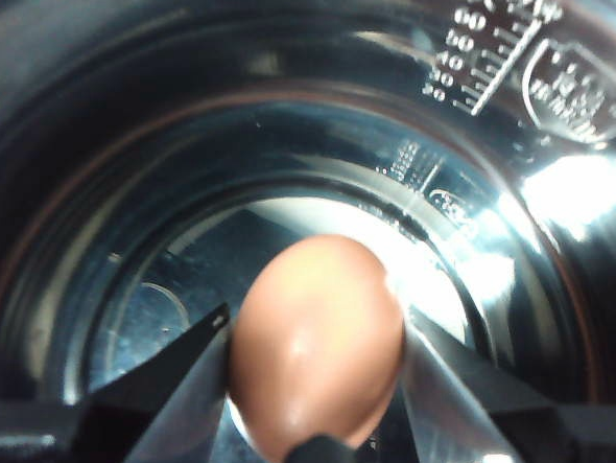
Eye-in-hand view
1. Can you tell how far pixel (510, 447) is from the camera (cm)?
7.1 cm from the camera.
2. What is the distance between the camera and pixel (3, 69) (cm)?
The depth is 11.6 cm.
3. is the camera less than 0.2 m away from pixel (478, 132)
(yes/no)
Yes
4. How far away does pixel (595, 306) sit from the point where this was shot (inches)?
Depth: 5.6 in.
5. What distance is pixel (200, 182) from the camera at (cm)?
Pixel (200, 182) sits about 19.0 cm away.
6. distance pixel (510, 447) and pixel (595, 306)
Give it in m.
Approximately 0.090 m.
